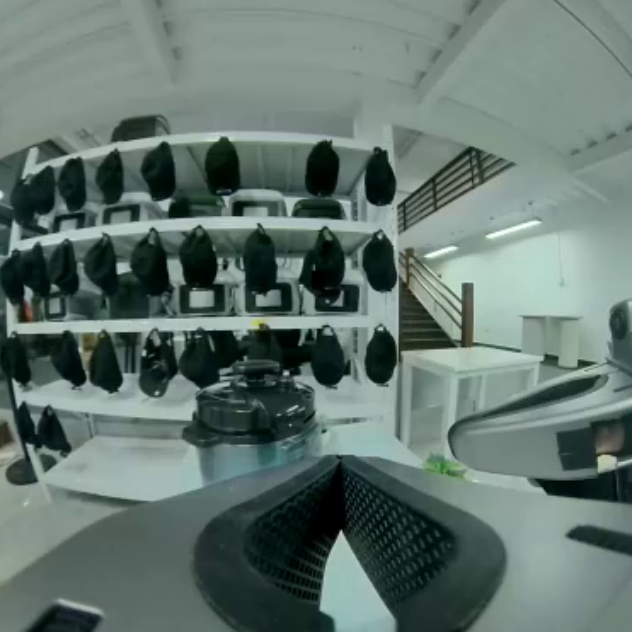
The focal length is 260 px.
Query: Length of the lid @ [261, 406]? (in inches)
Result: Roughly 8.5 in.
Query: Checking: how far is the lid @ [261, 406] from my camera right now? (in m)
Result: Roughly 0.416 m.
